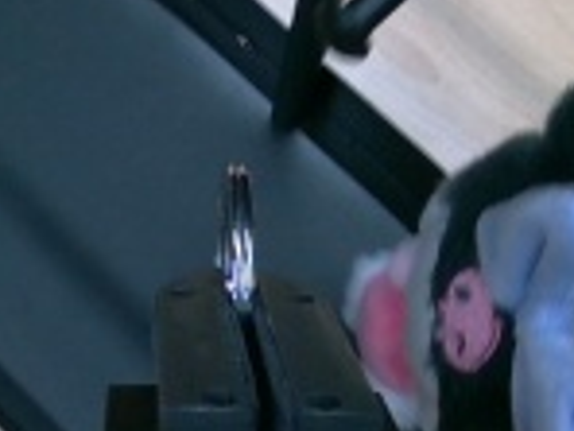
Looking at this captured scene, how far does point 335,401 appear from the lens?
81 mm

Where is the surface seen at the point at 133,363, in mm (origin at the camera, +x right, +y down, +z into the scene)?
(-52, 50, 277)

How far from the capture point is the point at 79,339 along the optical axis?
27.7 centimetres

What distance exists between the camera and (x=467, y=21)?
32.7 centimetres

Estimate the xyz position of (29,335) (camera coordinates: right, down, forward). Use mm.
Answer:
(-88, 41, 276)

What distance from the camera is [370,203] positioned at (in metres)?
0.301

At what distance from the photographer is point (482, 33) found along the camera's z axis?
32.7cm

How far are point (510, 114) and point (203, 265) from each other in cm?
12.2

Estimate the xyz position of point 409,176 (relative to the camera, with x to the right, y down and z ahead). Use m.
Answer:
(0.039, -0.012, 0.294)

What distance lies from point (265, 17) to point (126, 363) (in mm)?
125

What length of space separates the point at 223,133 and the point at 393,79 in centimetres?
6.5

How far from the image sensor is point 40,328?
27.7 cm

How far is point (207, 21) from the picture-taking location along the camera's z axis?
0.309m

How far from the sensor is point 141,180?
0.965 ft

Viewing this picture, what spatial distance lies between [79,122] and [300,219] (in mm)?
85

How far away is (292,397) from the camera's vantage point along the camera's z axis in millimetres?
80
